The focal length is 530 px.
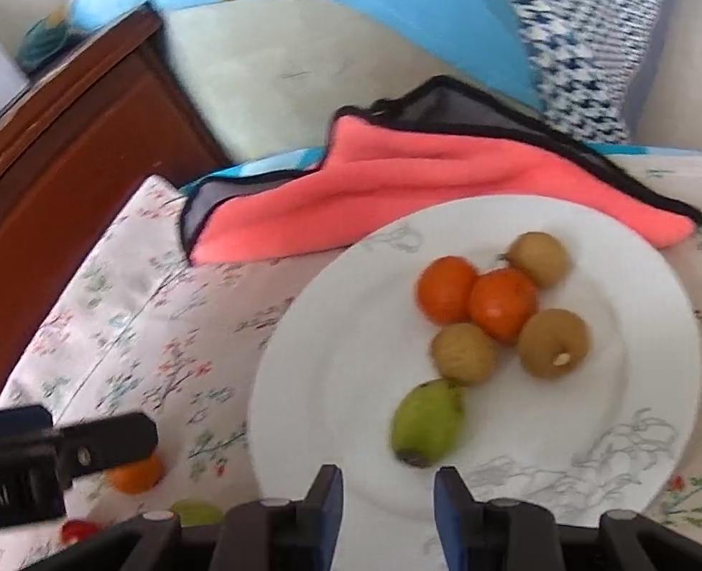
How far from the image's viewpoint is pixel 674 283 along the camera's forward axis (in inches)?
7.79

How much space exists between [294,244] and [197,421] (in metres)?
0.129

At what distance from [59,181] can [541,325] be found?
0.383 metres

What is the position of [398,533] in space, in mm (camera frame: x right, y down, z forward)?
(17, 93, 185)

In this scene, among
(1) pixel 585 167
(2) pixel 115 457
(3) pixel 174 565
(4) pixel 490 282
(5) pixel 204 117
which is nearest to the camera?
(3) pixel 174 565

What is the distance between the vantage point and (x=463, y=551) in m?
0.088

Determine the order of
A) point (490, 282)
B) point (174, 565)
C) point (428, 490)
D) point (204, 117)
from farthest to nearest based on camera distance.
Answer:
1. point (204, 117)
2. point (490, 282)
3. point (428, 490)
4. point (174, 565)

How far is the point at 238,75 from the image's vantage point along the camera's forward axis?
0.437 metres

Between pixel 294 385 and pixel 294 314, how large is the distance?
44 mm

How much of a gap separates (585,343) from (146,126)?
418 mm

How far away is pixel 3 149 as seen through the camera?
1.096 feet

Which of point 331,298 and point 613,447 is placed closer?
point 613,447

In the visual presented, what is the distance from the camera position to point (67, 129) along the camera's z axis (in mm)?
388

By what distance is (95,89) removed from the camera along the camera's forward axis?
40.2 cm

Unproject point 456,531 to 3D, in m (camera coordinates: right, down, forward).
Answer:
(0.020, 0.047, 0.094)

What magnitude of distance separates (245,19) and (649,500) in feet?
1.339

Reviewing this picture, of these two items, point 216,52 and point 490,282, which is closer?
point 490,282

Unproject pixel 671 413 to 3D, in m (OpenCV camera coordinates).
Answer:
(0.116, 0.044, 0.165)

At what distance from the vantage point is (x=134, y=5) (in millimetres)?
421

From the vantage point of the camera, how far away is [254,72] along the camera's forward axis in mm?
425

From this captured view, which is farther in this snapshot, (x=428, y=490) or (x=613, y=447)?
(x=428, y=490)

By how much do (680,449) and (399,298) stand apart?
6.16 inches

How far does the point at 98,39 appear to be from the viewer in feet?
1.249
